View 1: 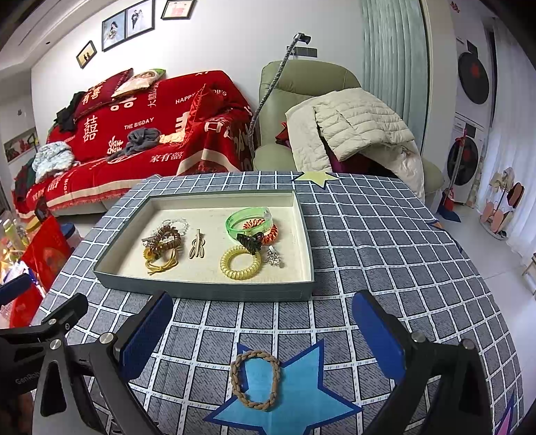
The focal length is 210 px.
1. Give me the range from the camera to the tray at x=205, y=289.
That's 0.22 metres.
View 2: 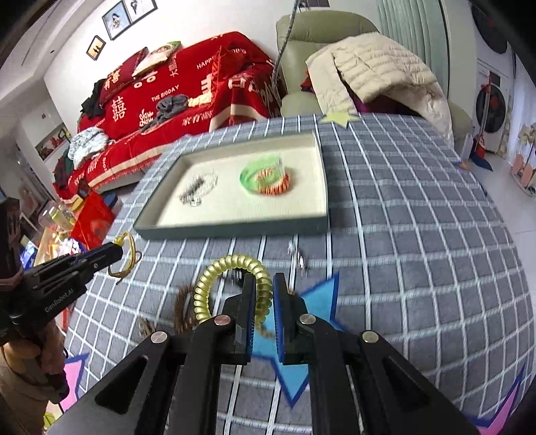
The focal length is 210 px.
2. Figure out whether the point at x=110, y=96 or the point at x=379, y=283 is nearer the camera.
I'd say the point at x=379, y=283.
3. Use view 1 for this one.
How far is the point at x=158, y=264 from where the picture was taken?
Approximately 0.27 metres.
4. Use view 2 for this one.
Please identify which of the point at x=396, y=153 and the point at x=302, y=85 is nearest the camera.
The nearer one is the point at x=396, y=153.
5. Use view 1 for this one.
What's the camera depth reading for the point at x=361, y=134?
Close to 0.62 metres.
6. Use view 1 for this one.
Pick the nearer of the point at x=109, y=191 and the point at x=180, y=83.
The point at x=109, y=191 is nearer.
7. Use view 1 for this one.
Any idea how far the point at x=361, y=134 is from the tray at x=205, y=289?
Somewhere around 0.66 metres.
